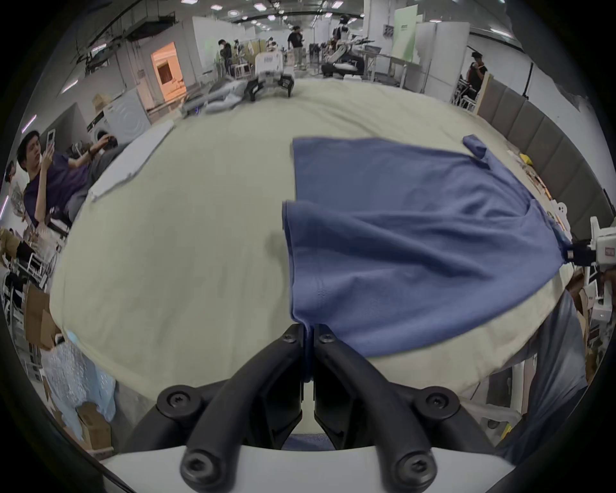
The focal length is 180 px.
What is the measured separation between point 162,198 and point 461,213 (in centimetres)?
45.8

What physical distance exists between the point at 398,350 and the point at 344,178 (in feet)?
0.692

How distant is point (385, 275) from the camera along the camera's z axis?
0.527 feet

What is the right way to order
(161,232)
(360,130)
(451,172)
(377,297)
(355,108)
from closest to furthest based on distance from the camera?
(377,297), (161,232), (451,172), (360,130), (355,108)

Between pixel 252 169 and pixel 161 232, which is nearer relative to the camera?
pixel 161 232

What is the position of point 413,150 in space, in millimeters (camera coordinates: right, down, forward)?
(191, -175, 265)

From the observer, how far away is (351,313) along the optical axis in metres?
0.148

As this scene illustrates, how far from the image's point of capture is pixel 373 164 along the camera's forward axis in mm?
242

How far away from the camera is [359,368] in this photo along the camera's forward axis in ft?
0.204

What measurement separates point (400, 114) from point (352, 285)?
0.538m

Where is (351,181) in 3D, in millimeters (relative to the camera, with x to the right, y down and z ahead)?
(57, -87, 226)

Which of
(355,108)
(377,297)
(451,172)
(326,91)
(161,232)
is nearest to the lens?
(377,297)

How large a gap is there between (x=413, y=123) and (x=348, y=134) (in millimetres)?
243

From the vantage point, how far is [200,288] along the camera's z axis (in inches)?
6.43

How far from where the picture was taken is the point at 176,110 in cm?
58.1

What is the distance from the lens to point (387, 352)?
0.451 feet

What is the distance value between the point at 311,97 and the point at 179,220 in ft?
1.755

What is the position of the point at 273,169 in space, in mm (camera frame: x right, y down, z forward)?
(-50, -110, 241)

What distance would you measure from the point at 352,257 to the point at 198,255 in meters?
0.163

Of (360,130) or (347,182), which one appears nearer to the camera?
(347,182)

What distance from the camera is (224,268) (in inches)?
6.71

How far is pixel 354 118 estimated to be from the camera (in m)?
0.345
